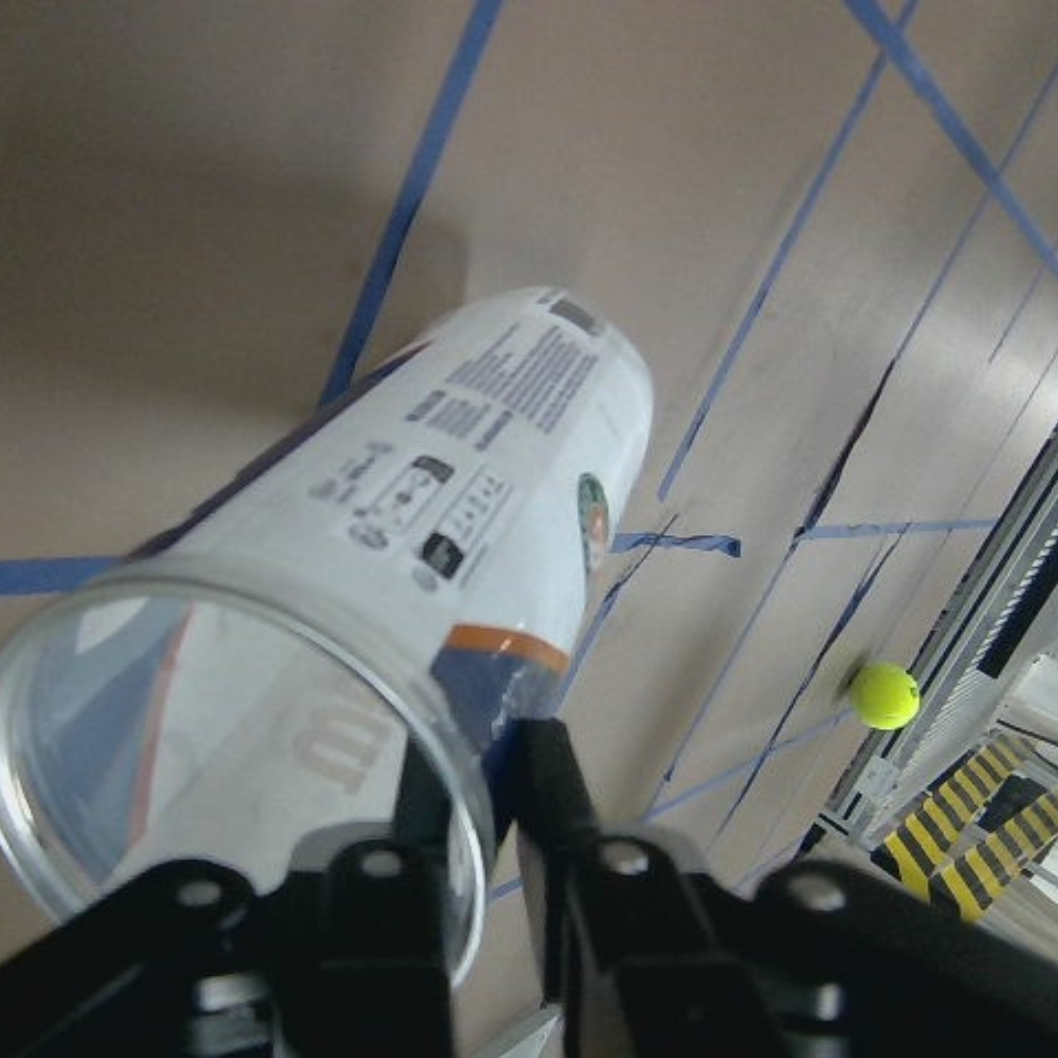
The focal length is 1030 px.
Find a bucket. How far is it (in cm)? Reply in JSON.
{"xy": [296, 682], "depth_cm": 20.0}
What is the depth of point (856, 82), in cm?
41.8
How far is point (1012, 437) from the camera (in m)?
1.03
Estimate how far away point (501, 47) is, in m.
0.27
